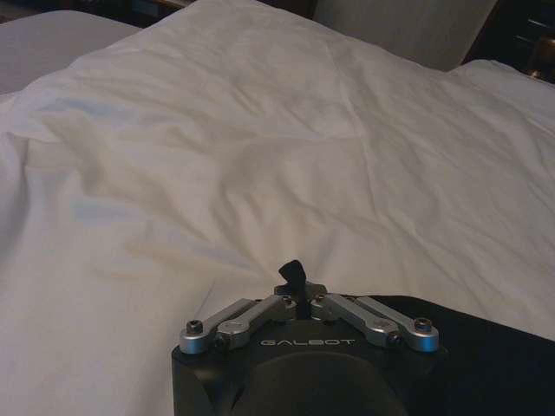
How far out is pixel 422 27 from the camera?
10.140 feet

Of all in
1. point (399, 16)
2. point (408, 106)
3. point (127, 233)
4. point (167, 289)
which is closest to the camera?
point (167, 289)

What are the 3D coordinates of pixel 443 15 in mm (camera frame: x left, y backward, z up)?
(-1462, -3033, 1757)

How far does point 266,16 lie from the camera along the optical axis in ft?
3.506

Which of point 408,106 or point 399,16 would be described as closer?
point 408,106

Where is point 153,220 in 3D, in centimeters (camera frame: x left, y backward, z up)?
(8.5, -23.3, -0.6)

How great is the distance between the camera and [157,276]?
197mm

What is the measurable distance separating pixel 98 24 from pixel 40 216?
3.989 ft

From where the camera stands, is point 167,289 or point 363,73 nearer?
point 167,289

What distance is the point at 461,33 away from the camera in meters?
3.126

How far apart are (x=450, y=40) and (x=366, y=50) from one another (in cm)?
264.9

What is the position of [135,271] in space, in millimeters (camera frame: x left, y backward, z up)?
(83, -198, -35)

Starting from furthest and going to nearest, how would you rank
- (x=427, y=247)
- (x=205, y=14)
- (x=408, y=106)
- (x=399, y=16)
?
(x=399, y=16), (x=205, y=14), (x=408, y=106), (x=427, y=247)

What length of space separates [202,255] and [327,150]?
22.9 centimetres

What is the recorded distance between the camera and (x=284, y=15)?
3.861 feet

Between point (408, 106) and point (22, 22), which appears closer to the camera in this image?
point (408, 106)

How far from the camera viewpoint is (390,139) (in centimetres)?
47.7

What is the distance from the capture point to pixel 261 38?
0.788m

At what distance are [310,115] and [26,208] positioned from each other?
34.9 cm

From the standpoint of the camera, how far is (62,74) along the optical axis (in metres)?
0.387

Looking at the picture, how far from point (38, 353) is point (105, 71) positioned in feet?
1.176

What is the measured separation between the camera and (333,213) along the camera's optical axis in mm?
304

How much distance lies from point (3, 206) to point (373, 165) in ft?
1.099
